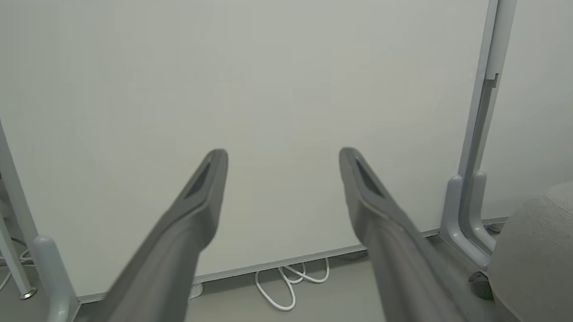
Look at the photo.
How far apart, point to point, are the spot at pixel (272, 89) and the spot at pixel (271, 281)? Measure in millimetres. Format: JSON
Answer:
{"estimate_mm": 507}
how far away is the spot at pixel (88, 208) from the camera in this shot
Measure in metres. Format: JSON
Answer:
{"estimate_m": 0.597}
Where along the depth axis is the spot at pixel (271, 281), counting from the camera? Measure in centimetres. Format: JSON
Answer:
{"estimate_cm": 80.3}
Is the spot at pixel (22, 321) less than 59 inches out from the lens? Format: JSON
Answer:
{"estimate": true}
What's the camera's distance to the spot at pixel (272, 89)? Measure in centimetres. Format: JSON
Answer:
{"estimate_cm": 58.0}
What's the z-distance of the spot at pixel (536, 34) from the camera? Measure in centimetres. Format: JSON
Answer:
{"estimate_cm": 66.3}
